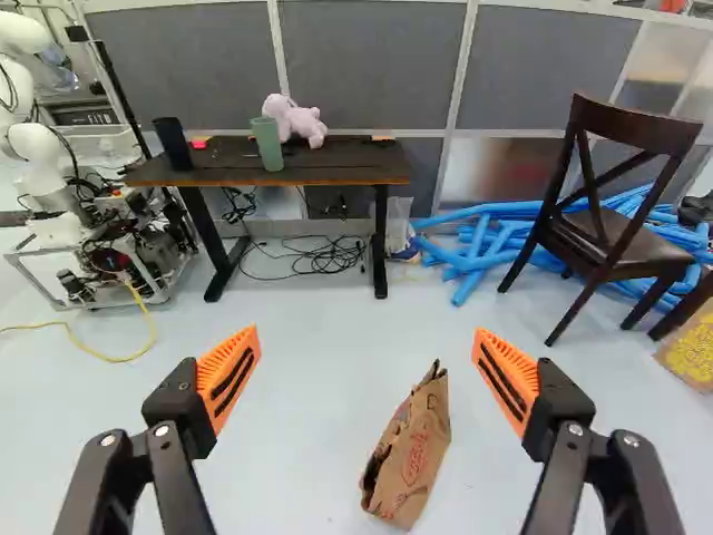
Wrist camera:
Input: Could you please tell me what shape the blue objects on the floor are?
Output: They are long and cylindrical, like tubes.
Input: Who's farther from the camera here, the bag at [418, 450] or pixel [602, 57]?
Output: That would be pixel [602, 57].
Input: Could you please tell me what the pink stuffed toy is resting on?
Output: The pink stuffed toy is on the dark table.
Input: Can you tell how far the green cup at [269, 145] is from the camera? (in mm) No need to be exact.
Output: Roughly 934 mm.
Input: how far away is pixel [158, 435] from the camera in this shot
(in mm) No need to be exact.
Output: Maybe 101 mm.
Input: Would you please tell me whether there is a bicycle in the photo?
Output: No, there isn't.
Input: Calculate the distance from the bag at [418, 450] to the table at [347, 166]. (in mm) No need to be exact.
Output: Looks like 1004 mm.
